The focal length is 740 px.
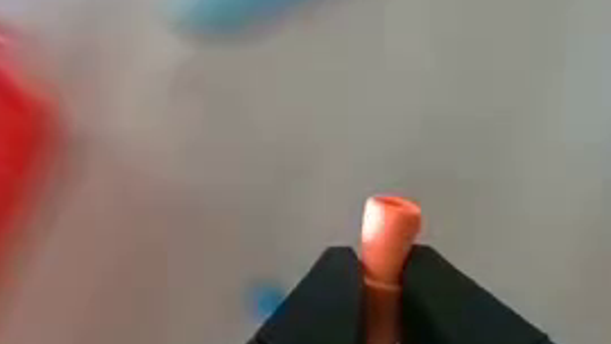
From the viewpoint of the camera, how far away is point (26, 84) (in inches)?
9.44

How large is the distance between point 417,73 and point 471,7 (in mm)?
25

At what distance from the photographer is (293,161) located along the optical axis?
21.8cm

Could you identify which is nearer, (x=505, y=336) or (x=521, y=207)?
(x=505, y=336)

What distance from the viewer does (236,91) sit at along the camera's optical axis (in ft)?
0.738

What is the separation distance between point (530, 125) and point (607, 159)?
0.023 metres

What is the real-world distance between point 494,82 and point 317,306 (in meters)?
0.143

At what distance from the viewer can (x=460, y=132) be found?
0.687 ft

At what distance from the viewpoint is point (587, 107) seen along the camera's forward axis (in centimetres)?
20.3

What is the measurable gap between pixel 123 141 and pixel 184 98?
2.4 cm

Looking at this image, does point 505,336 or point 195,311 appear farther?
point 195,311

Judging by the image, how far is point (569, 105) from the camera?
0.671 feet

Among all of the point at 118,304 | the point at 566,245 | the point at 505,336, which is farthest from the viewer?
the point at 118,304

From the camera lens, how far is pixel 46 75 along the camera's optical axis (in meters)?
0.239

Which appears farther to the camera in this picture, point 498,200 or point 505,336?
point 498,200

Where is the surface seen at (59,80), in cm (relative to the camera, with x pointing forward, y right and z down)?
(23.8, -7.9, -3.0)

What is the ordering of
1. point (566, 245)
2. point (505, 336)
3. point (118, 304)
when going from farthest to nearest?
point (118, 304)
point (566, 245)
point (505, 336)

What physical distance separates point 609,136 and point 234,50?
4.45 inches

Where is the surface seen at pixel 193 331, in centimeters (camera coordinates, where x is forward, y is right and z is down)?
(21.6, -3.3, 4.6)

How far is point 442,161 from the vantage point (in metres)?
0.209

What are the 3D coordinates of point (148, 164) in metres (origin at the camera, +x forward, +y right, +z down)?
(0.227, -0.048, -0.003)

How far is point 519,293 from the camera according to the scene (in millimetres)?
199

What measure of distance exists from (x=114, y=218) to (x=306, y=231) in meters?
0.060
